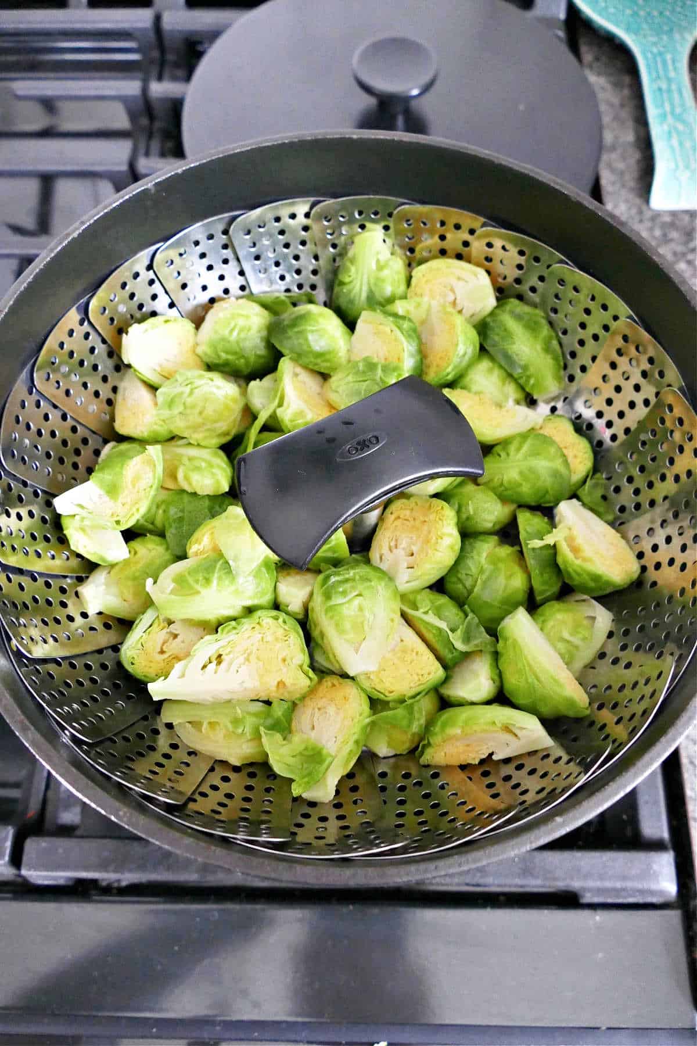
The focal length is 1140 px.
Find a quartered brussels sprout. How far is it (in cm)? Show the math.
Pixel: (243, 663)
Edges: (148, 688), (305, 647)
Size in the image = √((305 − 148)² + (688 − 647)²) = 162 px
True size ≈ 4.8 cm
Distance from the camera = focal length × true size ÷ size in the image = 1140 × 4.8 ÷ 162 = 33.8 cm
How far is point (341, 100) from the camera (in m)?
0.42
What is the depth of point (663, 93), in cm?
44.1
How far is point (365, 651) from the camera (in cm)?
33.8
